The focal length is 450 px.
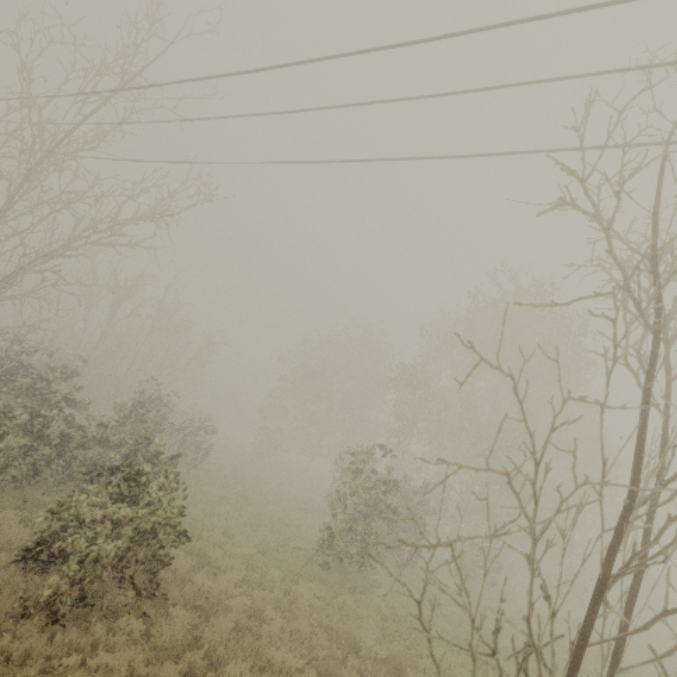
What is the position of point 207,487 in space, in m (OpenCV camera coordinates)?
(-5.84, 6.87, 20.13)

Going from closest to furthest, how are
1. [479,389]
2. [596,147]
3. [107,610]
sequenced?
1. [107,610]
2. [596,147]
3. [479,389]

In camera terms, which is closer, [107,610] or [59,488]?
[107,610]

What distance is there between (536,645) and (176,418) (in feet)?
104

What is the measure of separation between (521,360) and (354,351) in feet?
54.7

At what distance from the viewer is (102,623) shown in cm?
692

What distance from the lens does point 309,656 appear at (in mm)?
7777

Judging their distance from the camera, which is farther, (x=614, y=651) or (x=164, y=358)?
(x=164, y=358)

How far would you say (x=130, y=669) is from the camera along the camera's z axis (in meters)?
5.93

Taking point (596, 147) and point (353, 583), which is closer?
point (596, 147)

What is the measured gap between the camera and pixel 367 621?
9.88 metres

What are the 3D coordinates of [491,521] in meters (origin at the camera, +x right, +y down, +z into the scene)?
(8.29, 9.94, 22.73)

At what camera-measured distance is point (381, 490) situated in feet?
41.9

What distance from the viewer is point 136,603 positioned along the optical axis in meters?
7.40

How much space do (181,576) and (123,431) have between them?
6.99 meters

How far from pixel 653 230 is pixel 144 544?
9.17 meters

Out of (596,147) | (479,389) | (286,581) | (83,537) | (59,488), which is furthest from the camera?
(479,389)

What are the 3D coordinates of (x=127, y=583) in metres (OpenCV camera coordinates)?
(-3.42, 4.06, 7.23)

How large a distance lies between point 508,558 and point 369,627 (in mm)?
18514

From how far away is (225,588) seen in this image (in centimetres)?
907

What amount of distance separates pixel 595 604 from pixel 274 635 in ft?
18.4
